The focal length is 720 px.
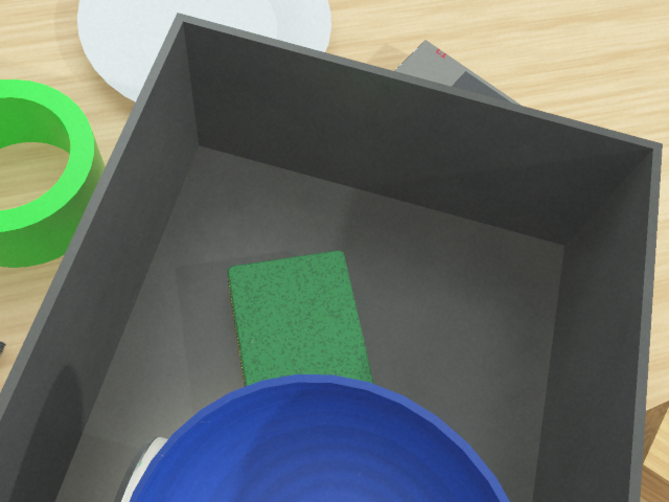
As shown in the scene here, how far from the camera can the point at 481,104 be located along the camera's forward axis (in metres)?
0.37

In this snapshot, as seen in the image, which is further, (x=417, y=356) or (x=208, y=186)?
(x=208, y=186)

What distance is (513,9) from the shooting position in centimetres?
56.2

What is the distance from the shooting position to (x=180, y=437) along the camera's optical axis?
0.28m

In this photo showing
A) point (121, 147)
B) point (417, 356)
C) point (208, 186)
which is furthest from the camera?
point (208, 186)

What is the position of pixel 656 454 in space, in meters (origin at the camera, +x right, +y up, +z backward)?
(0.171, -0.108, -0.382)

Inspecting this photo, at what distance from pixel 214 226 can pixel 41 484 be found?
17.9 centimetres

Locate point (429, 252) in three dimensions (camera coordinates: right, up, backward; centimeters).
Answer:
(6.1, -0.1, -46.3)

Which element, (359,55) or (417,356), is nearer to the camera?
(417,356)

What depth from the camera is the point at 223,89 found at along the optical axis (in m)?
0.42

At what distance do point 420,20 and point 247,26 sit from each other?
5.18 inches

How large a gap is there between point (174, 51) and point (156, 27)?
0.16 m

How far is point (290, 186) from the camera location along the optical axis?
473mm

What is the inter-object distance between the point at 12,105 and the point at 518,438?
360 millimetres

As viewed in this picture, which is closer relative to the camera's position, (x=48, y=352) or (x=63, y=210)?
(x=48, y=352)

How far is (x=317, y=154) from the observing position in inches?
17.81

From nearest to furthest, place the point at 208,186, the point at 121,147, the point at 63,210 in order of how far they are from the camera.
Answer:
the point at 121,147, the point at 63,210, the point at 208,186

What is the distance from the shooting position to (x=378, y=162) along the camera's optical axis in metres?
0.44

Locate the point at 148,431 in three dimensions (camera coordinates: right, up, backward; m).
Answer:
(-0.103, -0.100, -0.399)

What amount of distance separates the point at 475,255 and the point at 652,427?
0.14 metres

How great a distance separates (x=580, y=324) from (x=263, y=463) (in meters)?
0.20

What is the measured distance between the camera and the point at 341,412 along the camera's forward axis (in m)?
0.29

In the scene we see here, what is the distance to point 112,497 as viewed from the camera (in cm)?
38.3
